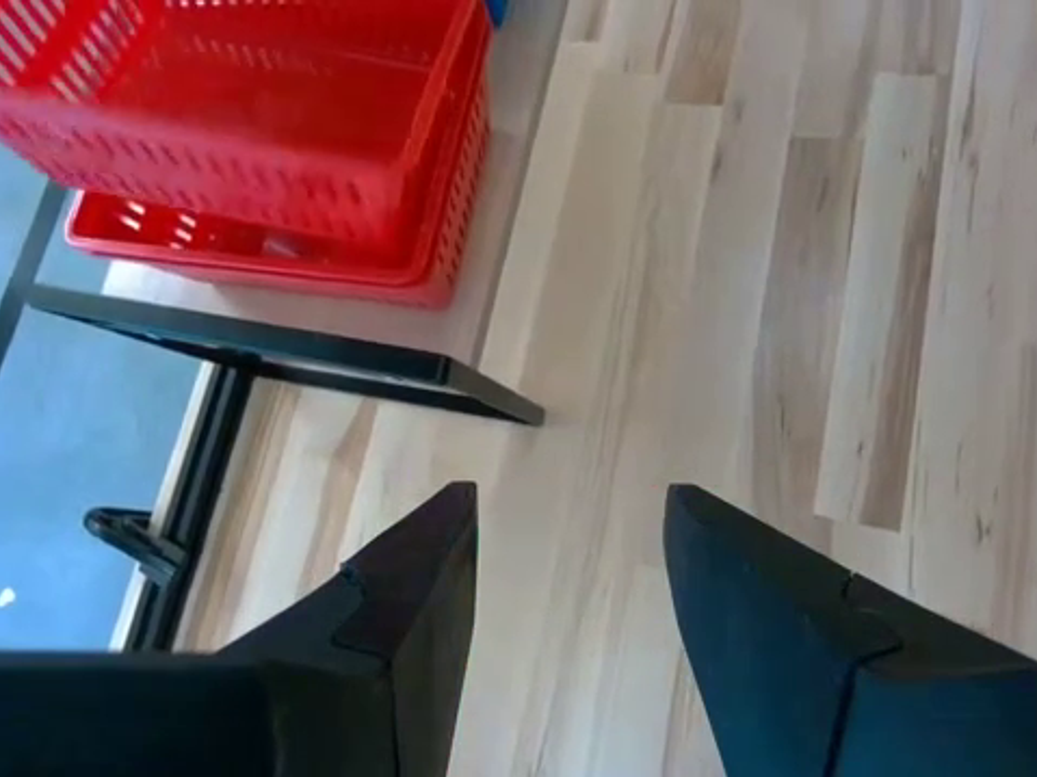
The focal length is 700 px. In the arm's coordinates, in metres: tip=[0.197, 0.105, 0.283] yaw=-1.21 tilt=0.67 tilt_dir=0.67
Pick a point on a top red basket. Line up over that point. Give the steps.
Top red basket: pixel (165, 76)
Going straight down, the gripper lands at: (668, 577)
Gap right in the picture ≈ -0.191 m
Gap up in the picture ≈ 0.204 m
Picture right, in the arm's axes = (cos(yaw), sin(yaw)) = (cos(-1.21), sin(-1.21)) = (0.353, -0.936)
Picture up, in the arm's axes = (-sin(yaw), cos(yaw)) = (0.936, 0.353)
Move = gap right × picture right + gap up × picture up = -0.191 × (0.353, -0.936) + 0.204 × (0.936, 0.353) = (0.124, 0.251) m
Goal = tip + move = (0.197, 0.105) + (0.124, 0.251) = (0.321, 0.356) m
Distance to move = √(0.124² + 0.251²) = 0.280 m
Lined up before the move (within 0.02 m)? 0.280 ≥ 0.02, so no
